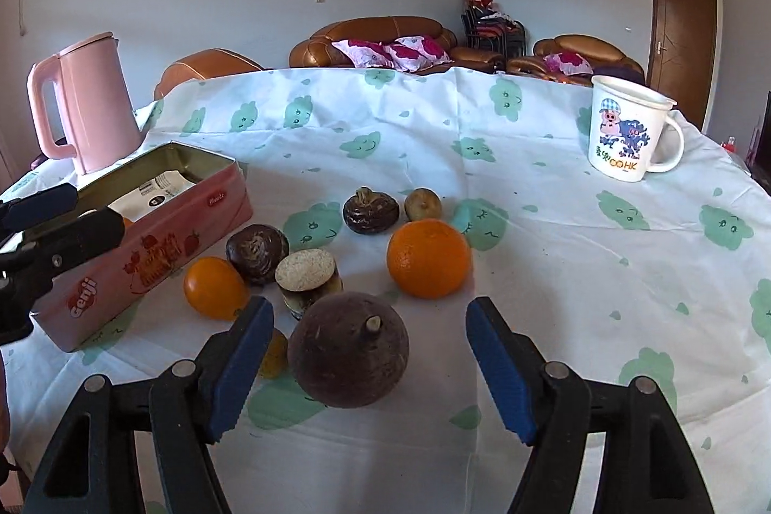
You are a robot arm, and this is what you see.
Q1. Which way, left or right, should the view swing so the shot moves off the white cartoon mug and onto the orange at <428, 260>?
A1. left

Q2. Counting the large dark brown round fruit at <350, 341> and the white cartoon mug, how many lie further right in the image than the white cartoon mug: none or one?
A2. none

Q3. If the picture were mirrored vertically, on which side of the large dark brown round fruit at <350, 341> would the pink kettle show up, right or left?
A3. left

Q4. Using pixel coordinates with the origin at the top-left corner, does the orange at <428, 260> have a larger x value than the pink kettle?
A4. yes

